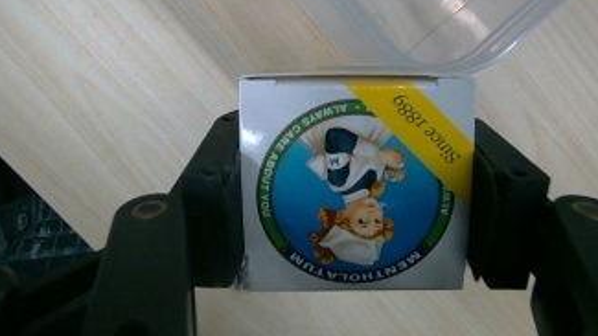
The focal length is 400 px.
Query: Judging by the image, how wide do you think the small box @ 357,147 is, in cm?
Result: 4.3 centimetres
